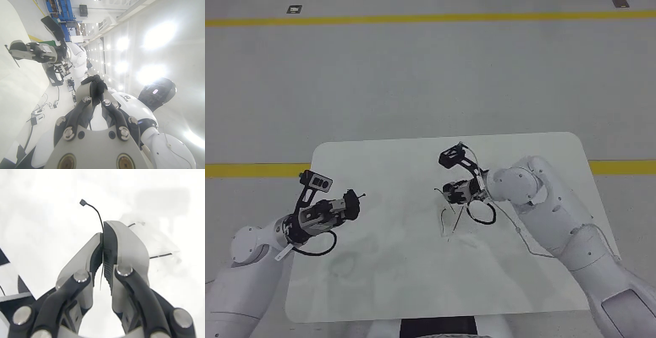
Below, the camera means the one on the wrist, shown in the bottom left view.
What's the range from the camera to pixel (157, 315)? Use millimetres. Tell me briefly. Looks like 70 mm.
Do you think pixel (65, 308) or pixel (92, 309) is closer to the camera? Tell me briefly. Pixel (65, 308) is the nearer one.
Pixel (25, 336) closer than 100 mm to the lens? yes
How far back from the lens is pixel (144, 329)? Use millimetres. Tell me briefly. Somewhere near 68 mm.
